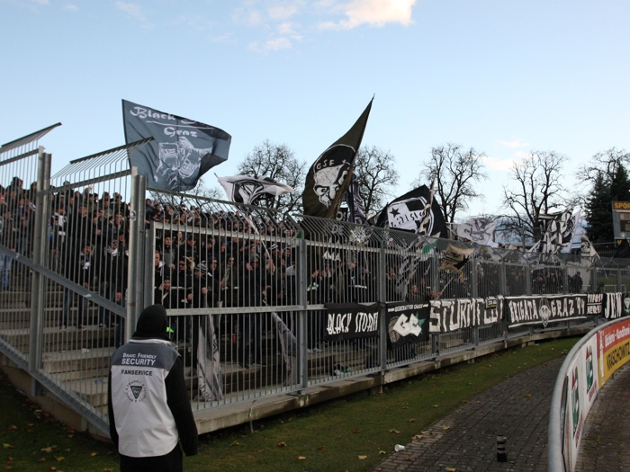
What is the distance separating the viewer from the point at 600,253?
49338 mm

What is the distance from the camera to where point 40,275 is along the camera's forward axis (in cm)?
772

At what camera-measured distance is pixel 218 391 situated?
7.86m

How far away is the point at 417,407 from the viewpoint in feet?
32.4

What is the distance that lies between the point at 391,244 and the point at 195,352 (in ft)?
18.2

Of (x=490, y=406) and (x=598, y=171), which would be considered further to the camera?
(x=598, y=171)

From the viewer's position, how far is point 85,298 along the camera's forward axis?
7.36 metres

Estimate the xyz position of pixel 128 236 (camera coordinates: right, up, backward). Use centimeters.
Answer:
(-217, -1, -702)

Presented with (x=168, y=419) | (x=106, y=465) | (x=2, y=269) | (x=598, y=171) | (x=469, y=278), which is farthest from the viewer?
(x=598, y=171)

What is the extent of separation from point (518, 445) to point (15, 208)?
7.44 meters

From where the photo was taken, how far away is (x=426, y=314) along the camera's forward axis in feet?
42.8

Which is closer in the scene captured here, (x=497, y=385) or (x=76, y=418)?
(x=76, y=418)

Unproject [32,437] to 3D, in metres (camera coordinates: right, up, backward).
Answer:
(-3.24, -2.32, -7.02)

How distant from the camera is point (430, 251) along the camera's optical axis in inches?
536

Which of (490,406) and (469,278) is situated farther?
(469,278)

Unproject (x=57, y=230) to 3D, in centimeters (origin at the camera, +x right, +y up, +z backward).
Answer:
(-325, 7, -767)

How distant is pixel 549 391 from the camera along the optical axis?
444 inches

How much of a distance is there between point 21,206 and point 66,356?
218cm

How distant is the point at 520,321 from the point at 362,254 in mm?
9709

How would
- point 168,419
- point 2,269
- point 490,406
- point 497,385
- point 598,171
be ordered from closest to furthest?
point 168,419 → point 2,269 → point 490,406 → point 497,385 → point 598,171

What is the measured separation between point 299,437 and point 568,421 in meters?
3.62

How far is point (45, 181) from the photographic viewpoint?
7.94 meters

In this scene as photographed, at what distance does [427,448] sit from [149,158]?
18.3 ft
